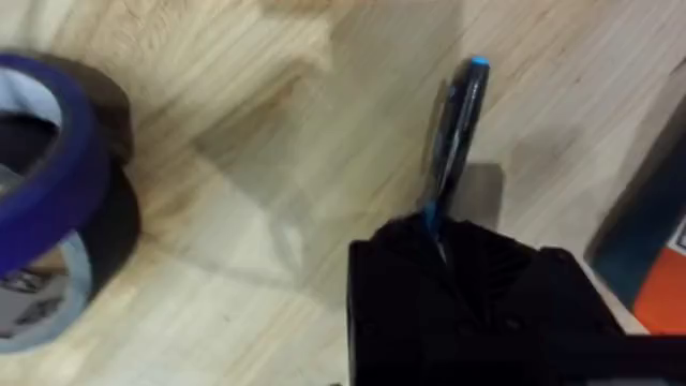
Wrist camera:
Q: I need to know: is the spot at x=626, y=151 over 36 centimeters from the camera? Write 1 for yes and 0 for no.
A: 0
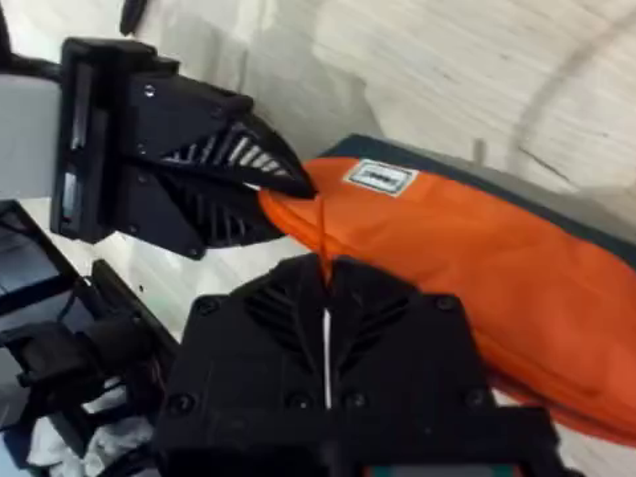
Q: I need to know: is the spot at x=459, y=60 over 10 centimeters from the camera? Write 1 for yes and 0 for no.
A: 1
